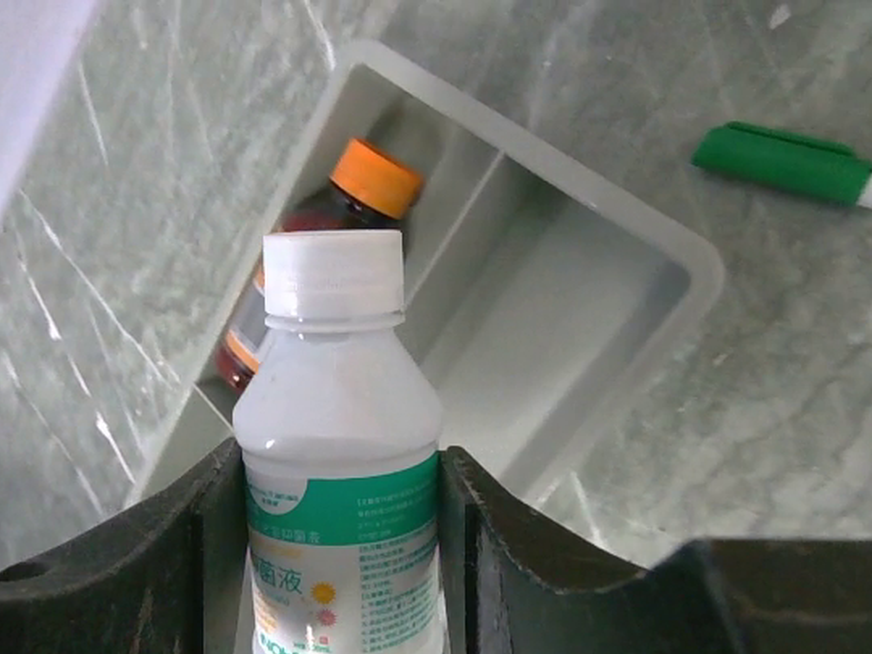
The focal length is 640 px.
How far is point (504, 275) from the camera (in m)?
0.221
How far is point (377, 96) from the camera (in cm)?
21.9
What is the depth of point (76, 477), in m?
0.382
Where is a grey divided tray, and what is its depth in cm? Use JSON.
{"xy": [553, 289], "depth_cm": 21.2}
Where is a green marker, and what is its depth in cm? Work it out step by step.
Pixel: (804, 165)
Edge pixels: (784, 189), (796, 135)
Span in the image = √((796 - 784)² + (189 - 135)²) = 55 px
Real span ≈ 1.4 cm
Distance from the camera = focal length × real span / span in the image = 640 × 1.4 / 55 = 16.3 cm
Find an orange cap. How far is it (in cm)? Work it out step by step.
Pixel: (367, 173)
Edge pixels: (341, 157), (412, 202)
Span in the image = √((412 - 341)² + (202 - 157)²) = 84 px
Real span ≈ 2.8 cm
Distance from the camera = focal length × real span / span in the image = 640 × 2.8 / 84 = 21.3 cm
